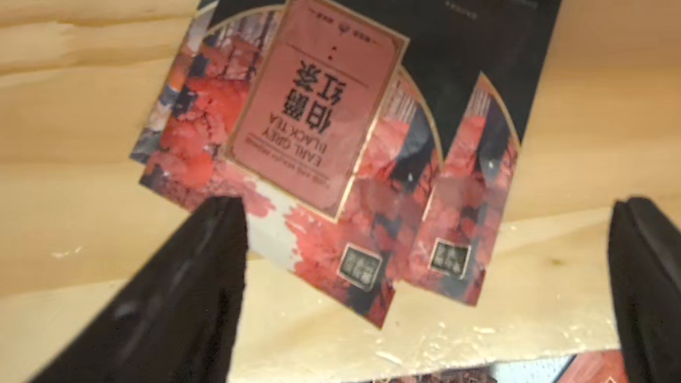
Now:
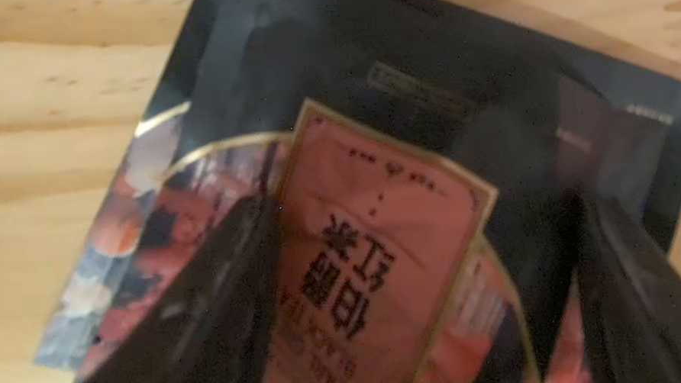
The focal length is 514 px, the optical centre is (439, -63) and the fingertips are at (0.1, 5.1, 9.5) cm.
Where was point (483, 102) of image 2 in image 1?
out of view
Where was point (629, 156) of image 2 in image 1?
[502, 24]
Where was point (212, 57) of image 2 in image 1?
out of view
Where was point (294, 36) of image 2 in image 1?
out of view
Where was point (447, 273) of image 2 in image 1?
[380, 88]
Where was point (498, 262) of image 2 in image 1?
[411, 80]
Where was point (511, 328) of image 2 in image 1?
[421, 119]
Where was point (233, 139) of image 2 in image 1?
[245, 11]
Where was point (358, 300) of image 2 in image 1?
[324, 111]
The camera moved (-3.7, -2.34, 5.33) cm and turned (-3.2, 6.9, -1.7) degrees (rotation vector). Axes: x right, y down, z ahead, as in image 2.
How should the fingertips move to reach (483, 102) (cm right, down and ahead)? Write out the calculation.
Same point in image 1: out of view, so can't triangulate
Depth by eye ≈ 9.5 cm
Right of the camera ≈ 0.8 cm
Down from the camera ≈ 2.8 cm
From the fingertips = (right, down, depth) − fingertips = (0.8, 2.8, 9.5) − (0.1, 5.1, 9.5) = (0.7, -2.3, 0.0) cm
Between the fingers? no
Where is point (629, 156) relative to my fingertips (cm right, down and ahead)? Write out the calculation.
Same point in image 1: (502, 24)
Lens distortion: small
Without the rotation = (502, 24) rotated by (3.2, -6.9, 1.7) degrees = (437, -5)
Parallax in x = 437 − 629 = -192 px
Pixels from centre = 437 − 439 = -2 px
Depth = (focal length × move right − pixels from centre × move ahead) / parallax = (514 × (-3.7) − (-2) × 5.33) / (-192) = (-1901.8 − (-10.66)) / (-192) = -1891.14 / (-192) = 9.8 cm
Right of the camera ≈ 3.6 cm
Down from the camera ≈ 3.9 cm
From the fingertips = (right, down, depth) − fingertips = (3.6, 3.9, 9.8) − (0.1, 5.1, 9.5) = (3.5, -1.2, 0.3) cm
Between the fingers? maybe
